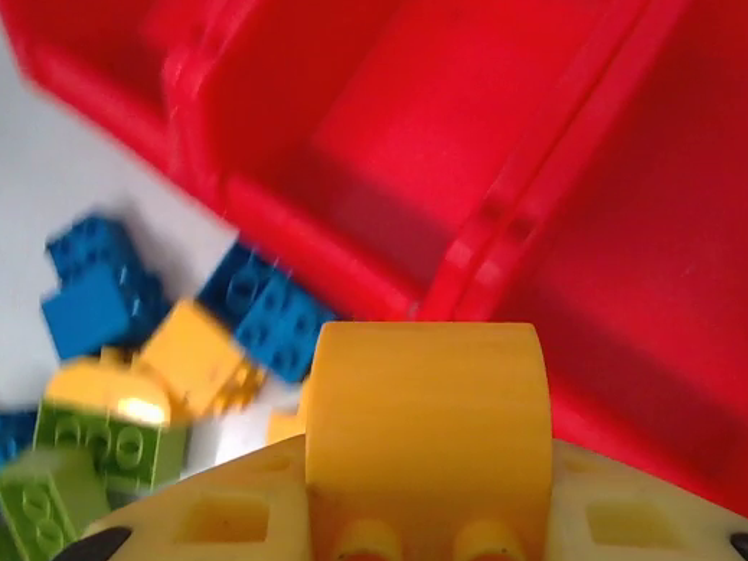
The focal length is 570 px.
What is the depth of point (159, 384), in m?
0.234
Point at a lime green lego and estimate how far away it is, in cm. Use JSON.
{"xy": [51, 495], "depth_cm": 22.7}
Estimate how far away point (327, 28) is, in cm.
22.9
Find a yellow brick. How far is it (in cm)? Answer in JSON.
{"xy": [428, 427], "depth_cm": 6.9}
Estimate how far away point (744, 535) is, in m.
0.061
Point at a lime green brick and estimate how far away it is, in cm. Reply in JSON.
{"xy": [137, 456], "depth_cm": 24.1}
